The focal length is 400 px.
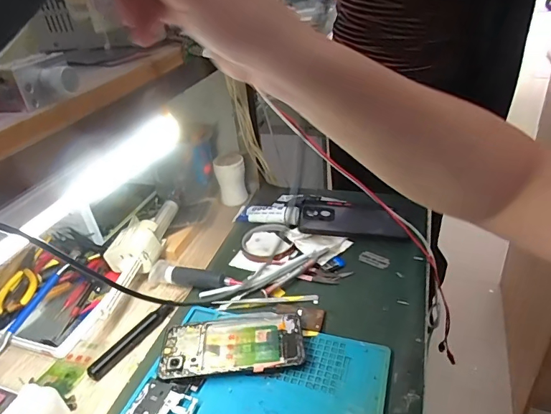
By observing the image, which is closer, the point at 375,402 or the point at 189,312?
the point at 375,402

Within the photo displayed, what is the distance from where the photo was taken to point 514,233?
1.046 ft

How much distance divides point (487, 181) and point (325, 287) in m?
0.283

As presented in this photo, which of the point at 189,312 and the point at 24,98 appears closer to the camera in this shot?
the point at 24,98

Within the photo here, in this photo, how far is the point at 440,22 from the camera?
0.856m

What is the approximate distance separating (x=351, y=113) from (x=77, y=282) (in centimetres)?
47.9

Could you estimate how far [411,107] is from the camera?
0.267m

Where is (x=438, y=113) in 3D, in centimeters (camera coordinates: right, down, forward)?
(11.1, -6.3, 27.7)

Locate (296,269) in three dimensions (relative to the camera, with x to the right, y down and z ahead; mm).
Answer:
(29, 86, 557)

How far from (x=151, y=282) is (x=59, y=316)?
0.418ft

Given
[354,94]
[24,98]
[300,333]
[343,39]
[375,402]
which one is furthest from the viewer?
[343,39]

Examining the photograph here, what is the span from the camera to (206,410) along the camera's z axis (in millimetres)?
400

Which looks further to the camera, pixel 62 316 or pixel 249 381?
pixel 62 316

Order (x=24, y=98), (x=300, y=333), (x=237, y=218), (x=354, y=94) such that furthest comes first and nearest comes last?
(x=237, y=218) → (x=300, y=333) → (x=24, y=98) → (x=354, y=94)

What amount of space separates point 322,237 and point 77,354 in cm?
35.7

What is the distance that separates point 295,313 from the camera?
0.491 metres

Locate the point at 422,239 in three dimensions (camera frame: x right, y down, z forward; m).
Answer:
(0.202, 0.045, 0.556)

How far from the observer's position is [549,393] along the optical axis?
1.049 metres

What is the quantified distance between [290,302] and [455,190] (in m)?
0.274

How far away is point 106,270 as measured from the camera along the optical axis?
1.944ft

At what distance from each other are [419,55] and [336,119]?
25.97 inches

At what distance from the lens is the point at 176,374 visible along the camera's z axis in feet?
1.401

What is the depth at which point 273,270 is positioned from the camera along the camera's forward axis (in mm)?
561
